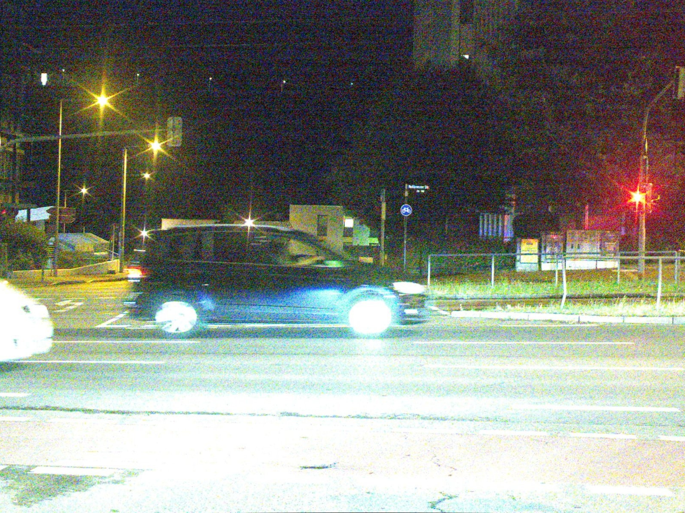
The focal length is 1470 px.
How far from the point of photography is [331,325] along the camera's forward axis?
2083 cm

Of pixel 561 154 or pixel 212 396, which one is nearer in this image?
pixel 212 396

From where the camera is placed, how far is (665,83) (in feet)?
166

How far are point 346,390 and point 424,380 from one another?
1374 millimetres

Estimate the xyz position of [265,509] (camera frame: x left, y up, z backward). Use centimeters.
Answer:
(44, -144, -839)

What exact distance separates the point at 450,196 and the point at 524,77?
295 inches

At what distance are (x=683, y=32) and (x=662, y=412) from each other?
44.3 meters

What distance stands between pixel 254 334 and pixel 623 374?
6807 mm

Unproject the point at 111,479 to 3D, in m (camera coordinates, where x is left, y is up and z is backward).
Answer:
(1.46, -1.40, -9.29)

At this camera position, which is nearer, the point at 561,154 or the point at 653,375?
the point at 653,375

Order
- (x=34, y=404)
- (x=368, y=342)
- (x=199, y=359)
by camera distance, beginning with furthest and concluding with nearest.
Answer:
(x=368, y=342)
(x=199, y=359)
(x=34, y=404)

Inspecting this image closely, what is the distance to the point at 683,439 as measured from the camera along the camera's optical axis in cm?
1172

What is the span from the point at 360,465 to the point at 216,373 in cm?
637

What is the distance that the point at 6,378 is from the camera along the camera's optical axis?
15.6 m

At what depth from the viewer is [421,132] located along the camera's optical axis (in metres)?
57.8

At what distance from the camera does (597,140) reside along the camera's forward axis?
167 ft

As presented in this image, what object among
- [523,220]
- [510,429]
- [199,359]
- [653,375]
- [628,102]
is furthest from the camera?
[523,220]

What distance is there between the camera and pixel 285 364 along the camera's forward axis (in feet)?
56.9

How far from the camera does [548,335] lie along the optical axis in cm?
2140

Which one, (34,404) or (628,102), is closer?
(34,404)

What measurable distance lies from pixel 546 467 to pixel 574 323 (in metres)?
14.1

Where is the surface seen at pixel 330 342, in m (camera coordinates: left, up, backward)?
(0.17, -1.20, -20.68)

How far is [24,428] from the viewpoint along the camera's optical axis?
11.5 meters
